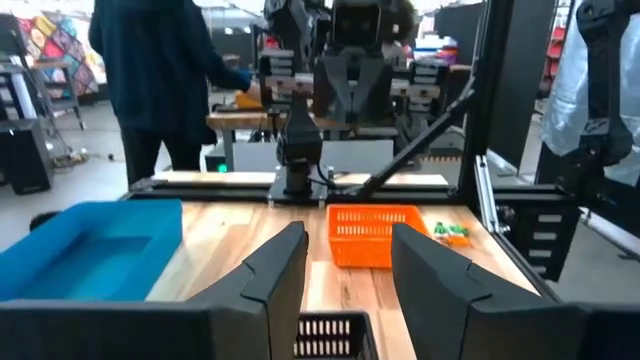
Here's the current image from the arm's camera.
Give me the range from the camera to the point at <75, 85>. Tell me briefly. The point at <75, 85> appears at a camera distance of 191 in.
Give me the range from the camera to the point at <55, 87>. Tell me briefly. The point at <55, 87> appears at a camera distance of 181 in.
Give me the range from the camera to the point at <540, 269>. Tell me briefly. The point at <540, 269> appears at a camera distance of 28 in.
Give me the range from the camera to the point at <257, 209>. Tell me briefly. The point at <257, 209> appears at a camera distance of 27 in.
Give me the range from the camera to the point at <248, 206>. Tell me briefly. The point at <248, 206> appears at a camera distance of 27 in.
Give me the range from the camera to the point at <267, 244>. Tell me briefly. The point at <267, 244> appears at a camera distance of 3 in.
